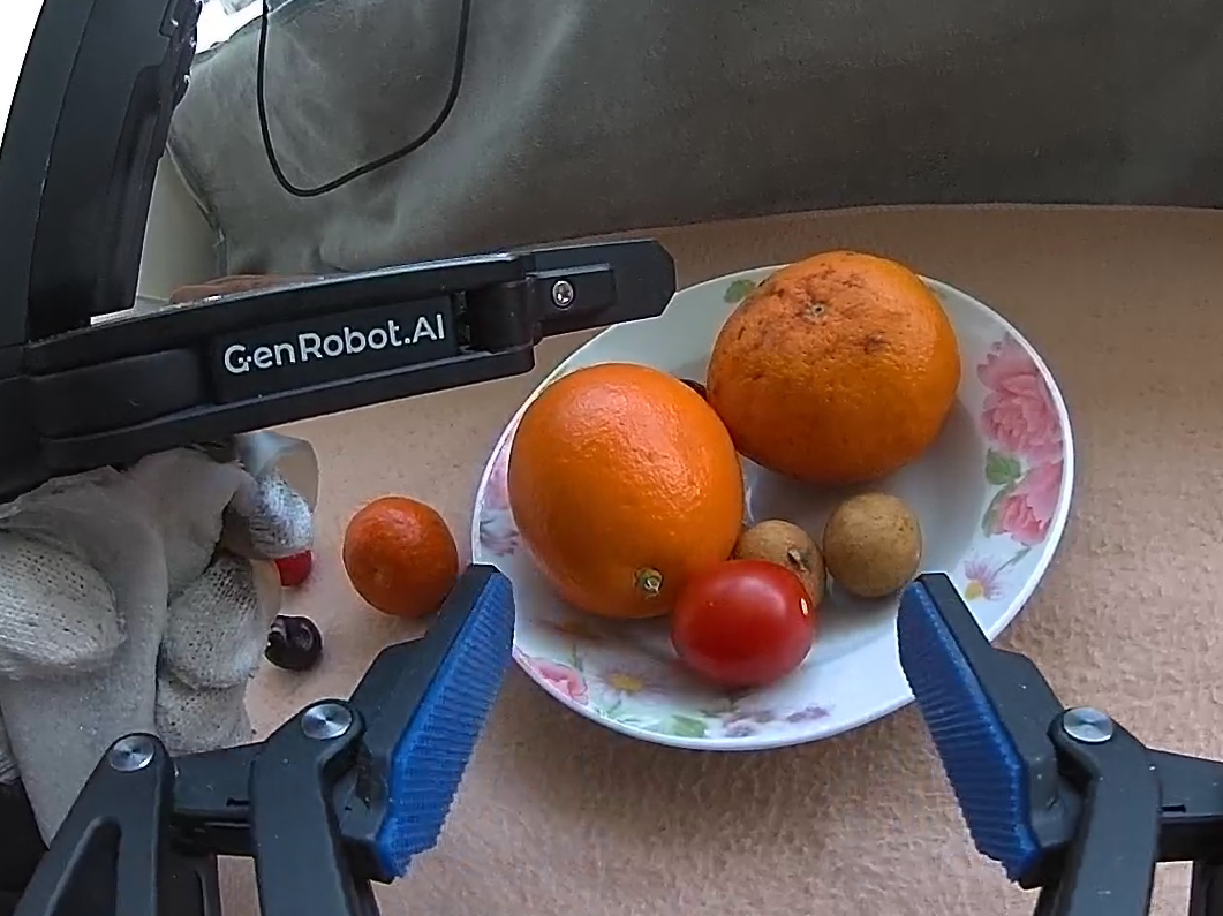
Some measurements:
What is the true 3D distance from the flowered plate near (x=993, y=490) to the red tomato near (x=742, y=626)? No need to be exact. 8 cm or so.
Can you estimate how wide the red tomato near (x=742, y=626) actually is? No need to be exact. 3 cm, roughly.
